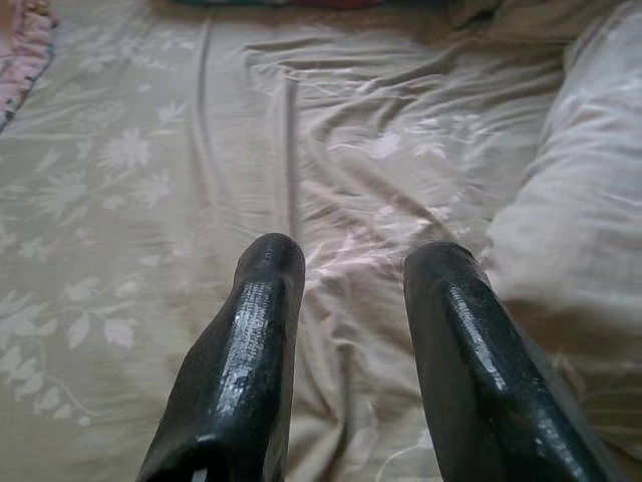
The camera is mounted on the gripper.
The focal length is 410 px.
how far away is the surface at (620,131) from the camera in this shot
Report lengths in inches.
That's 13.9 inches.
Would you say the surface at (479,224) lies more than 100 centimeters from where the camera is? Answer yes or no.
no
